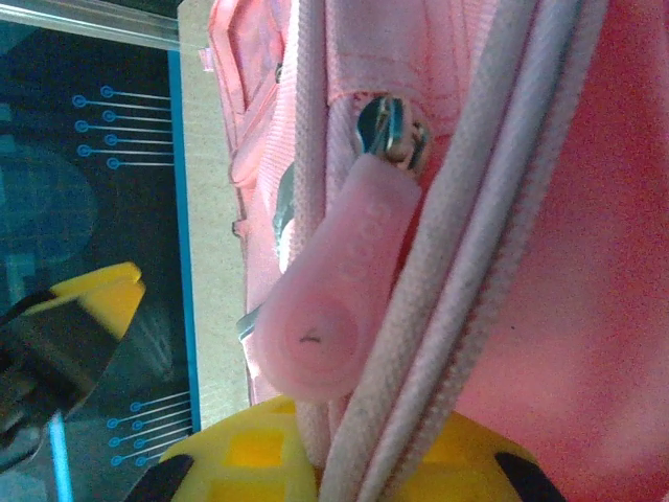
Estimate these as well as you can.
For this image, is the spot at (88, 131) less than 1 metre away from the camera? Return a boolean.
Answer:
True
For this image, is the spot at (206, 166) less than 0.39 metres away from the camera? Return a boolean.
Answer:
False
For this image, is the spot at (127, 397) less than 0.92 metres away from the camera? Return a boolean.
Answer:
True
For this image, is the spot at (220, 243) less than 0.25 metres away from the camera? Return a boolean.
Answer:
False
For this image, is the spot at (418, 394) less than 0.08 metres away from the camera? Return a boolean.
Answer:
True
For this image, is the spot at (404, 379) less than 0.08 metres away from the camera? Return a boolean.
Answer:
True
